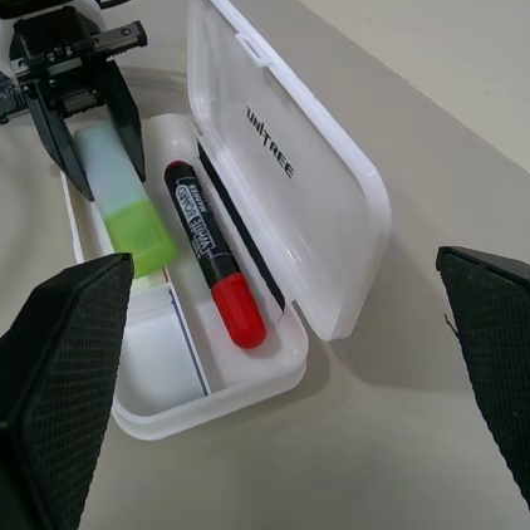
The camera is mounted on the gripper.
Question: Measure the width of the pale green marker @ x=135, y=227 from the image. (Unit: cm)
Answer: 2.4 centimetres.

